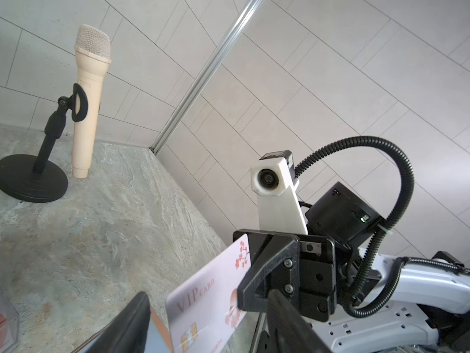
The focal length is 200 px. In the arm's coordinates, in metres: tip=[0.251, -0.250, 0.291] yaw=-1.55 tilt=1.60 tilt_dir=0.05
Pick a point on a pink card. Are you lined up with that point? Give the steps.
Pink card: pixel (210, 293)
Going straight down, the gripper lands at: (185, 319)
Offset right in the picture ≈ 0.012 m
Offset up in the picture ≈ 0.017 m
Picture right, in the arm's axes = (cos(yaw), sin(yaw)) = (cos(-1.55), sin(-1.55)) = (0.021, -1.000)
Picture up, in the arm's axes = (-sin(yaw), cos(yaw)) = (1.000, 0.021)
Move = offset right * picture right + offset up * picture up = 0.012 * (0.021, -1.000) + 0.017 * (1.000, 0.021) = (0.017, -0.012) m
Target = tip + move = (0.251, -0.250) + (0.017, -0.012) = (0.268, -0.262) m
Distance to move = sqrt(0.017^2 + (-0.012)^2) = 0.021 m
Lined up (within 0.02 m)? 0.021 >= 0.02, so no
